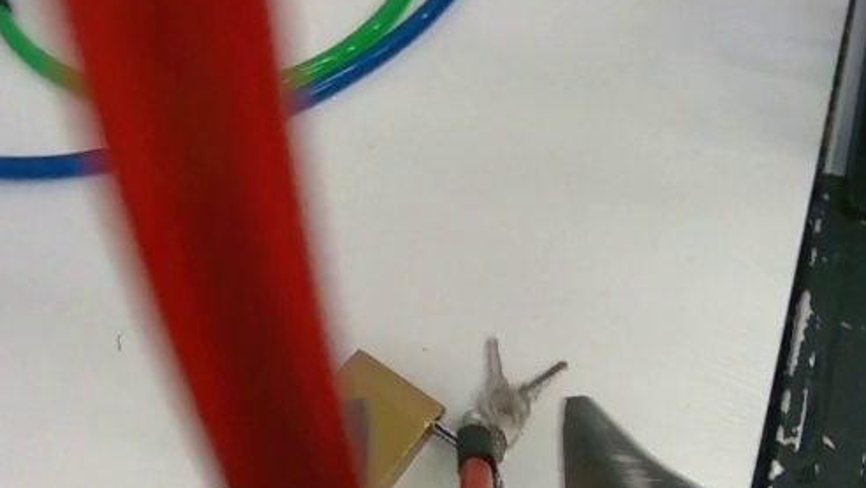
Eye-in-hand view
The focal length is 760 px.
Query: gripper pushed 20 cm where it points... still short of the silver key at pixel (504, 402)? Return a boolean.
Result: false
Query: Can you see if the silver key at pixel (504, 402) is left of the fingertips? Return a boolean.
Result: false
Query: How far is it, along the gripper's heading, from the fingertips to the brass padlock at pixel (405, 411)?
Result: around 10.4 cm
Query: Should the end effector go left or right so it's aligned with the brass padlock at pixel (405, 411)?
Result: left
